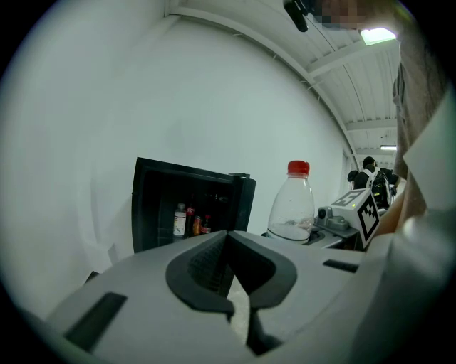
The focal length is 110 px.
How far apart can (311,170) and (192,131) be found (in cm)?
149.1

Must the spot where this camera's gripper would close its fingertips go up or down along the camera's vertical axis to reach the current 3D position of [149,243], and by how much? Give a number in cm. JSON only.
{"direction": "down", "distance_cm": 21.6}

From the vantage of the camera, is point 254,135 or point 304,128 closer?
point 254,135

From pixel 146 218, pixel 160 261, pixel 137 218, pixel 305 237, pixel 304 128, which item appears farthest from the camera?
pixel 304 128

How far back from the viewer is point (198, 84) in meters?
0.59

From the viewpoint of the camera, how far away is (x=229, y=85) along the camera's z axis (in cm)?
68.4

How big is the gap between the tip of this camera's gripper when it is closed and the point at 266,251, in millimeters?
48

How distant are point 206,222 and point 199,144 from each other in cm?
47.0

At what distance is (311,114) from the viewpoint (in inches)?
47.23

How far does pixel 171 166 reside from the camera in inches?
12.05

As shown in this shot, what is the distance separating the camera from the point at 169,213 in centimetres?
57.0

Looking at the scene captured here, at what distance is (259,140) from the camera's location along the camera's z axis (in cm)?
84.1

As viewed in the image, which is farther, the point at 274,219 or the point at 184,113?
the point at 184,113

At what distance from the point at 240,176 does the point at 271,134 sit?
28.62 inches

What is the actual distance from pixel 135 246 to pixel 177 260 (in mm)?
387

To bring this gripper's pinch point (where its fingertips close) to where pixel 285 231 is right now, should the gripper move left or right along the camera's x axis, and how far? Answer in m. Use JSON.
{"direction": "right", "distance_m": 0.064}

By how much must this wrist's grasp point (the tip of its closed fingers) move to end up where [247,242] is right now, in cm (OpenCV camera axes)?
(0.8, -0.2, -2.8)

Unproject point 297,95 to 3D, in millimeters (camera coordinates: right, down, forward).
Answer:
(921, -1144, 1052)

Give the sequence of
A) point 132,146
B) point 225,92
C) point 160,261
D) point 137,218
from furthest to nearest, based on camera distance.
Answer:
point 225,92
point 132,146
point 137,218
point 160,261

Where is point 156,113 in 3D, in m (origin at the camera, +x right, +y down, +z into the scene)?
(-0.434, -0.409, 0.509)

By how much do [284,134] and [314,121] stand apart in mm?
859

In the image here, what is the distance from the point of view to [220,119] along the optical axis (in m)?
0.69

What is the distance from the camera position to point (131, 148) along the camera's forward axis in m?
0.47

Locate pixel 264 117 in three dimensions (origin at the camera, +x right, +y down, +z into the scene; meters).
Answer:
(0.325, -0.576, 0.846)

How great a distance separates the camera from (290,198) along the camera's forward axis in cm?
13.0

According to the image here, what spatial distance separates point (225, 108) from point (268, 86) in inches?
25.82

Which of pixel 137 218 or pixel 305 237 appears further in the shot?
pixel 137 218
